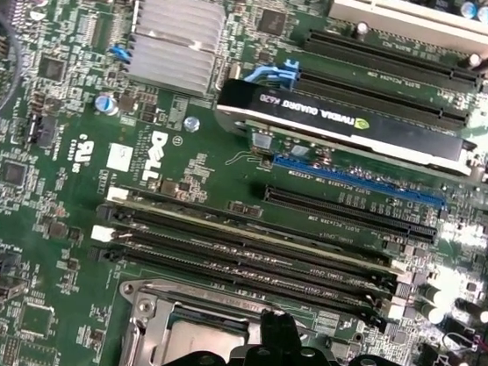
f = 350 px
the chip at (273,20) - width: 13 mm
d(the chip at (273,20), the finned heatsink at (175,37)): 52 mm
